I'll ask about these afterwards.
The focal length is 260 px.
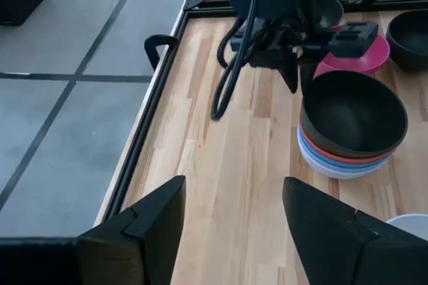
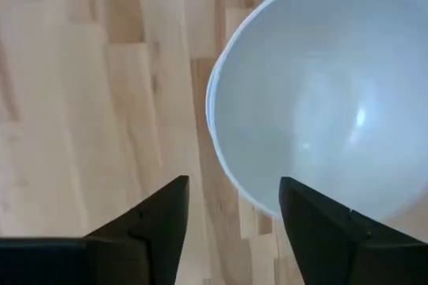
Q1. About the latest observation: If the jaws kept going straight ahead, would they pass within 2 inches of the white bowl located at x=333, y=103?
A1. No

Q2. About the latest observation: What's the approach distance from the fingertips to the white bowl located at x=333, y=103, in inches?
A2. 5.5 inches

